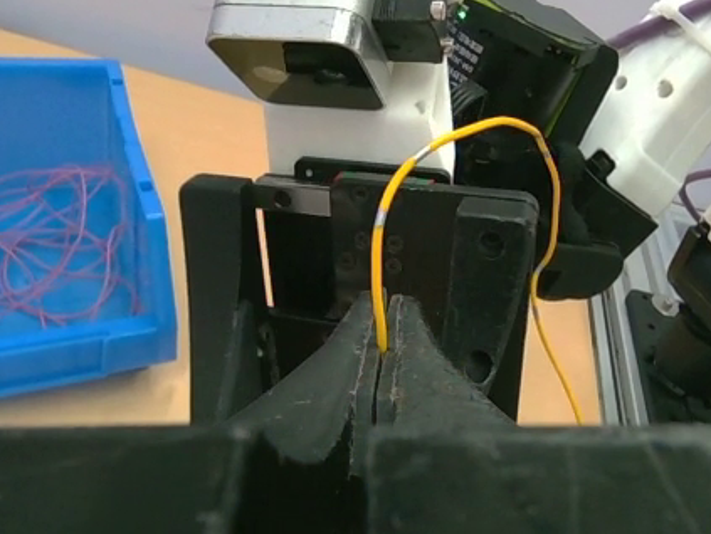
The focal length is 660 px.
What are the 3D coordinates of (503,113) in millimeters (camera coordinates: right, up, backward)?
(54, 56, -234)

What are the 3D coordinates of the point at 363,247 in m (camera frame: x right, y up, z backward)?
(0.003, 0.006, -0.190)

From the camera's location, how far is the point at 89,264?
0.502 m

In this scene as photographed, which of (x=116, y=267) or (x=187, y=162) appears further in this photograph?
(x=187, y=162)

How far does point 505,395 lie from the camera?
0.189 metres

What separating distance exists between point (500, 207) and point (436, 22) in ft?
0.164

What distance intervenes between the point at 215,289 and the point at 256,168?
46.4 centimetres

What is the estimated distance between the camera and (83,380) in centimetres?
43.0

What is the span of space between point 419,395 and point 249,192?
121mm

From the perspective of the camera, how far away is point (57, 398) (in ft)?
1.375

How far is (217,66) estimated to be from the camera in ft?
2.497

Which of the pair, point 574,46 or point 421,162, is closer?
point 421,162

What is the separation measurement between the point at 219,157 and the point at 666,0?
462mm

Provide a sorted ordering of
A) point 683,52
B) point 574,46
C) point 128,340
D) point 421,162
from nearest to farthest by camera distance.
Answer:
1. point 421,162
2. point 574,46
3. point 683,52
4. point 128,340

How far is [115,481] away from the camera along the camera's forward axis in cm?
3.4

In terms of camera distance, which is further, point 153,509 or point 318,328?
point 318,328

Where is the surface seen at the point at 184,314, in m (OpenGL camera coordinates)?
(-0.122, -0.034, -0.485)

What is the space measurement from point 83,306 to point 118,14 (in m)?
0.425

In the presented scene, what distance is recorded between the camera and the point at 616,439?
3.3cm

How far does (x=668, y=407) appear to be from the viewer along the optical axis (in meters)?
0.492

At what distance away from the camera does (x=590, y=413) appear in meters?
0.484

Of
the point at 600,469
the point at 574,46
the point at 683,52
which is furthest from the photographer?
the point at 683,52

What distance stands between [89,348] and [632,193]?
306 mm
